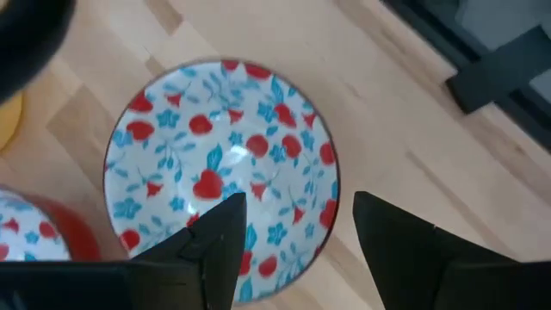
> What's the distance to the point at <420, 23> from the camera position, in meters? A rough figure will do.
It's 0.17 m away.
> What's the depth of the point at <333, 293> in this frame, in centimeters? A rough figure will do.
Approximately 18 cm.
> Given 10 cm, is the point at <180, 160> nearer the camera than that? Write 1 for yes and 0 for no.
0
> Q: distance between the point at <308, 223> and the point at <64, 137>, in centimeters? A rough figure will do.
That's roughly 20 cm.
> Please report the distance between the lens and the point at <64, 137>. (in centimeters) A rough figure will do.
I'd say 21 cm.
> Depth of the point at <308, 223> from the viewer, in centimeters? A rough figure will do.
14 cm or so.
